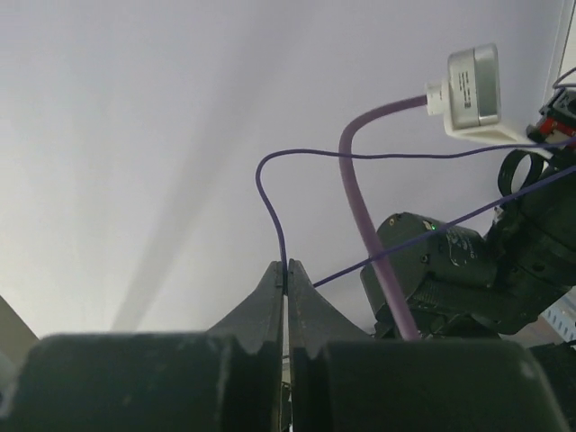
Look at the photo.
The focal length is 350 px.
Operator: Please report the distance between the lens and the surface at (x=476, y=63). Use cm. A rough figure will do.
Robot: 20 cm
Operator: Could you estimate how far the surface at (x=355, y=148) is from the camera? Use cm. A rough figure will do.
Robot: 54 cm
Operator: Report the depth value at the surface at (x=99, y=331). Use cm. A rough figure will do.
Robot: 70 cm
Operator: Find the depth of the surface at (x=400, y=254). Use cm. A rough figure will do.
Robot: 21 cm
